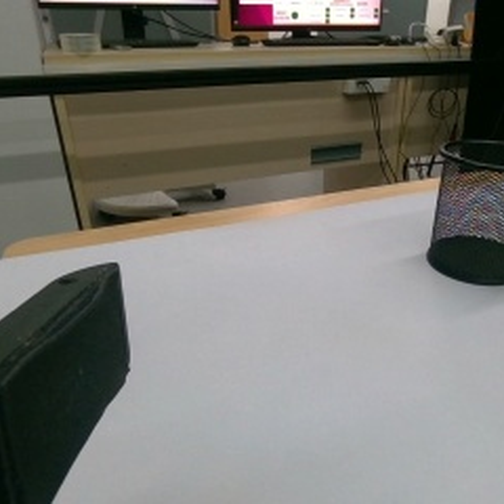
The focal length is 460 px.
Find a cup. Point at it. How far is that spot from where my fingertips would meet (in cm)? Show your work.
Where the fingertips would meet: at (329, 282), depth ≈ 11.4 cm
Cup: at (494, 173), depth ≈ 32.8 cm
Forward = object depth - fingertip depth = 32.8 - 11.4 = 21.4 cm
Right of the fingertips ≈ 13.7 cm
Down from the fingertips ≈ -6.4 cm
Distance = sqrt(forward^2 + right^2 + down^2) = sqrt(21.4^2 + 13.7^2 + (-6.4)^2) = 26.2 cm
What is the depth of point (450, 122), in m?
1.825
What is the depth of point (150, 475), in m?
0.212
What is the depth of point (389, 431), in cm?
23.5
